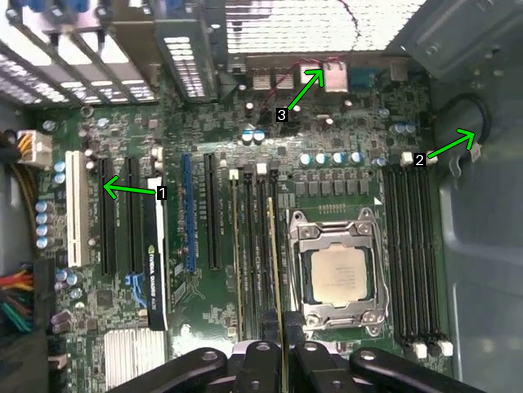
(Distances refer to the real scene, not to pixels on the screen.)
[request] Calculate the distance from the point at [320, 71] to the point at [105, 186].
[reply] 18.5 centimetres
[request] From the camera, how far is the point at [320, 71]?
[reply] 24.1 centimetres
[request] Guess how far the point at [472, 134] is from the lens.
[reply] 22.8 centimetres
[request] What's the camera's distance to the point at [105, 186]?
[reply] 24.8 centimetres
